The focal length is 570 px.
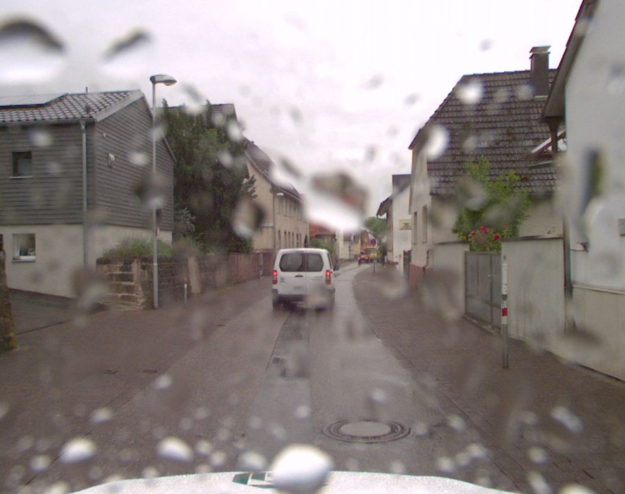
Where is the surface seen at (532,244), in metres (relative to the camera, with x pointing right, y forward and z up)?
(3.50, 9.49, 0.02)

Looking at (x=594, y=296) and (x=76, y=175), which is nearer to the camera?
(x=594, y=296)

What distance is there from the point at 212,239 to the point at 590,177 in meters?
19.3

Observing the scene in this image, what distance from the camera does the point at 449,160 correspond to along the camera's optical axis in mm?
20528

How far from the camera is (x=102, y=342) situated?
977 cm

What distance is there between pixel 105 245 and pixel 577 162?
12.7 meters

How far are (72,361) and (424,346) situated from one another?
5592 millimetres

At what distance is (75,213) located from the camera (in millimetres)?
15467

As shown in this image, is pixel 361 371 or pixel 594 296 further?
pixel 361 371

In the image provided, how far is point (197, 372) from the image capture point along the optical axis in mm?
7571

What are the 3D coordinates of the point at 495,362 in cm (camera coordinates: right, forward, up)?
(245, 794, -155)

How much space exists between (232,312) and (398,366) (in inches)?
320

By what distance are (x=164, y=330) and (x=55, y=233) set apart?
6.44m

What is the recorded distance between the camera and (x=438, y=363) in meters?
8.14

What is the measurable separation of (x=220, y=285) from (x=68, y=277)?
8.92 metres

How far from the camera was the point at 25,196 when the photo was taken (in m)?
15.5

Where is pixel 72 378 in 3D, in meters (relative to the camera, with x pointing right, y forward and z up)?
(-2.94, 6.75, -1.59)

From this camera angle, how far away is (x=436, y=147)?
828 inches

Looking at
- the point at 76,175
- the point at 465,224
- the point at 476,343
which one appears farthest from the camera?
the point at 465,224

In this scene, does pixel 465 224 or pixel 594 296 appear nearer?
pixel 594 296

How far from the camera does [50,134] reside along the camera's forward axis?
50.9ft

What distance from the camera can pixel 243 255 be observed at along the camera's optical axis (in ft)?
98.8

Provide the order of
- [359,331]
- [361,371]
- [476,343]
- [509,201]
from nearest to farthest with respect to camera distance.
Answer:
1. [361,371]
2. [476,343]
3. [359,331]
4. [509,201]
